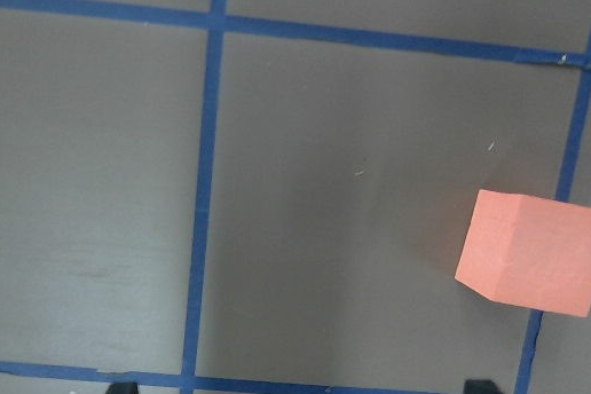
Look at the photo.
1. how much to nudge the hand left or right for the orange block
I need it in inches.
For the orange block: 5.6 inches right.
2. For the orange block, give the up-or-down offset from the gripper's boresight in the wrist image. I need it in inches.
A correction of 0.5 inches up.
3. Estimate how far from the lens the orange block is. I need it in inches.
Close to 12.2 inches.
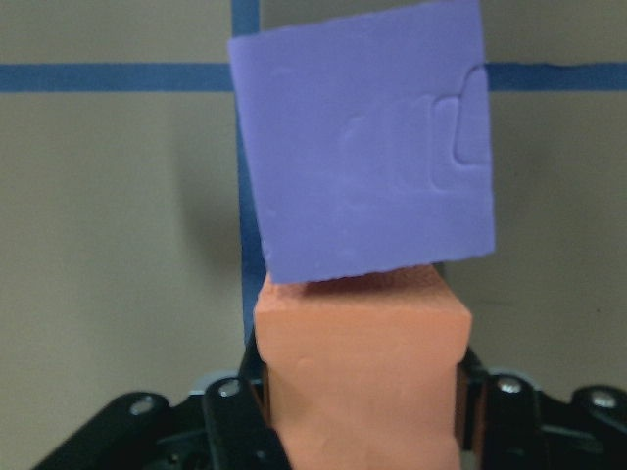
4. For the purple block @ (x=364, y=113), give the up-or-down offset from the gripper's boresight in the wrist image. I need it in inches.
A correction of 3.0 inches up.
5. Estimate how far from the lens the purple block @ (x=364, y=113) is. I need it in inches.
Close to 4.2 inches.
